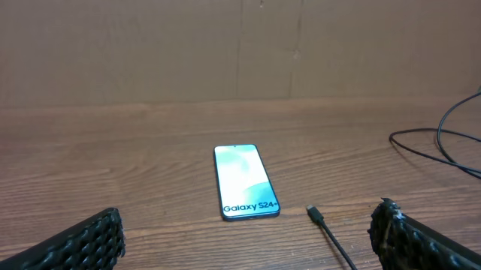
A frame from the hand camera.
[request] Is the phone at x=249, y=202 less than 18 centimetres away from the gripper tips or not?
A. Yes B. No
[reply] B
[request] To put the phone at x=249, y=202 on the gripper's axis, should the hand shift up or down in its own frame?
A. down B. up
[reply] A
